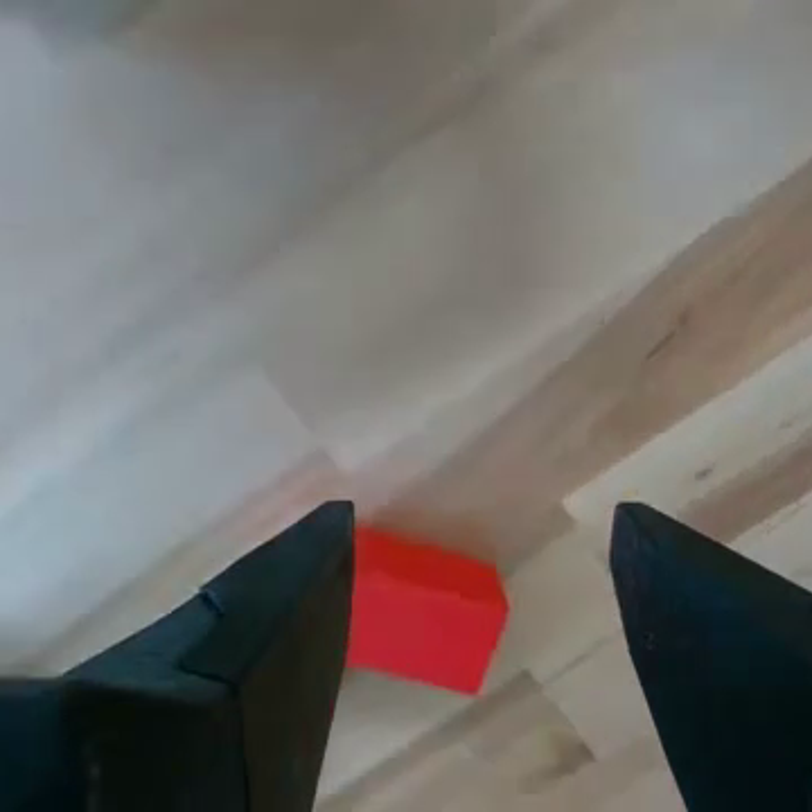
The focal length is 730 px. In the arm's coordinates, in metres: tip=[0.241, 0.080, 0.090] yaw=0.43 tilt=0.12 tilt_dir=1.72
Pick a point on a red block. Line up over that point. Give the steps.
Red block: at (425, 610)
Spot straight below the gripper: (452, 392)
Error right in the image ≈ -0.009 m
Error up in the image ≈ -0.056 m
Image right, in the arm's axes = (cos(yaw), sin(yaw)) = (cos(0.43), sin(0.43)) = (0.909, 0.417)
Image up, in the arm's axes = (-sin(yaw), cos(yaw)) = (-0.417, 0.909)
Move = error right × image right + error up × image up = -0.009 × (0.909, 0.417) + (-0.056) × (-0.417, 0.909) = (0.015, -0.055) m
Target = tip + move = (0.241, 0.080) + (0.015, -0.055) = (0.256, 0.025) m
Distance to move = √(0.015² + (-0.055)²) = 0.057 m
Lined up before the move (within 0.02 m)? 0.057 ≥ 0.02, so no
